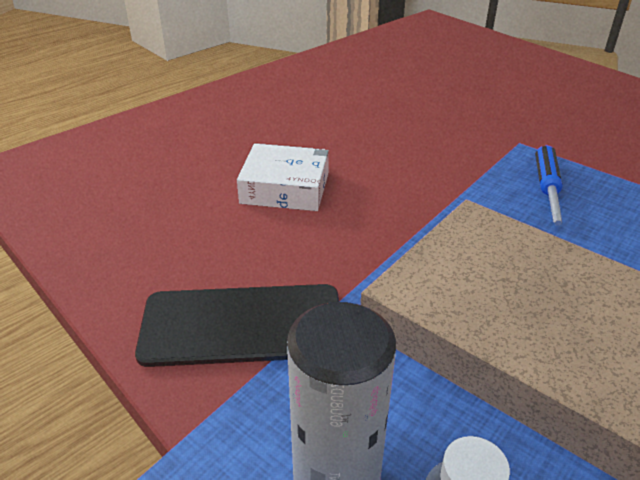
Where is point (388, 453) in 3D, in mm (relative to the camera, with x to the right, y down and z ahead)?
(44, 138, 396)

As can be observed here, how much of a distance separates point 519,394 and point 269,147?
0.361 metres

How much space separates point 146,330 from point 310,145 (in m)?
0.319

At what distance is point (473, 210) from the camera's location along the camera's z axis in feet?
1.764

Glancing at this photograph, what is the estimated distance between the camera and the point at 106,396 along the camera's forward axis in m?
1.461

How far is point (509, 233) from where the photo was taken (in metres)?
0.512

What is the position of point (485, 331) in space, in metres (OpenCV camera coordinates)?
(0.115, 0.064, 0.426)

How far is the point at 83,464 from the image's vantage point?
52.05 inches

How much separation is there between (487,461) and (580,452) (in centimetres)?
13.9

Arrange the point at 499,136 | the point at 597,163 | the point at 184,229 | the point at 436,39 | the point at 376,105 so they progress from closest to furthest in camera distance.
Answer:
the point at 184,229 → the point at 597,163 → the point at 499,136 → the point at 376,105 → the point at 436,39

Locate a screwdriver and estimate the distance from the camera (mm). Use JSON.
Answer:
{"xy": [550, 178], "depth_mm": 612}

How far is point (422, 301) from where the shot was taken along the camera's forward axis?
44.9 cm

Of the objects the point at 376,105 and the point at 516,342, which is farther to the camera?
the point at 376,105

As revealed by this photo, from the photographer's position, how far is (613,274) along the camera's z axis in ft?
1.551

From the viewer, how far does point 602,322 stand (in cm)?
43.3

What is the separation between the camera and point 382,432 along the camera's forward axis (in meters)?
0.323

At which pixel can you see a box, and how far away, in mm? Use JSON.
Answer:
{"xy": [283, 177], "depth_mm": 596}

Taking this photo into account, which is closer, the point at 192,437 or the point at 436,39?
the point at 192,437

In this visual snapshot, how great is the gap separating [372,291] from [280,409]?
109 millimetres
